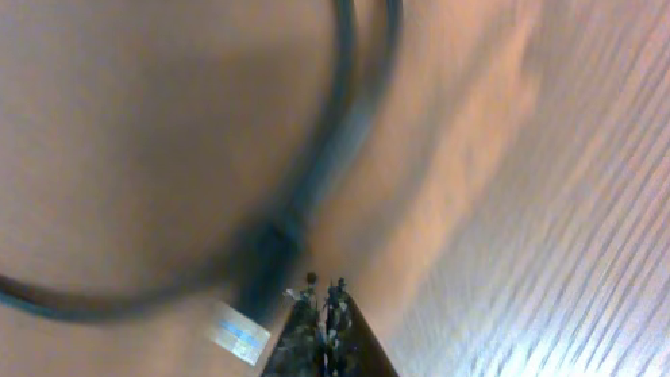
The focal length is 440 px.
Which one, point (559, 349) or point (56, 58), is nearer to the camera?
point (559, 349)

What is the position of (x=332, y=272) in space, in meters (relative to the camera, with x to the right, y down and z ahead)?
(-0.001, 0.028, 0.146)

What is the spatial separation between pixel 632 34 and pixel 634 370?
10.5 centimetres

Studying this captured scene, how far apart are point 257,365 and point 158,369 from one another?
0.115ft

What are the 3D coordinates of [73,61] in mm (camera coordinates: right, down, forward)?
(-100, -49, 161)

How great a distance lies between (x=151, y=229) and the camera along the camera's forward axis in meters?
0.153

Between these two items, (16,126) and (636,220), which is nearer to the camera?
(636,220)

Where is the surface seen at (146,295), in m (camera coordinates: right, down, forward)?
(-0.066, 0.037, 0.151)

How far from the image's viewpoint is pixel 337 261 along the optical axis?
0.480 feet

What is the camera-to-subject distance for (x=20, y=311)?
0.506 ft

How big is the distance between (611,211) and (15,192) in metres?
0.208

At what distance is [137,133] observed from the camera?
15.6 centimetres

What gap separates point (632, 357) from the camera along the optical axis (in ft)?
0.448

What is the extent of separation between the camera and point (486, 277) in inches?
5.59

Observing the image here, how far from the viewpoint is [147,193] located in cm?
15.4

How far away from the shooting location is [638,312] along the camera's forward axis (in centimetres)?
13.7

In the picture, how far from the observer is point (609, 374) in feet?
0.448

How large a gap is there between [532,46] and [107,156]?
0.154 meters

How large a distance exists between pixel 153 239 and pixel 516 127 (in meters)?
0.129

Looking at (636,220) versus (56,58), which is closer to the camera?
(636,220)

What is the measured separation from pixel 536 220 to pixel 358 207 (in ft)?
0.186
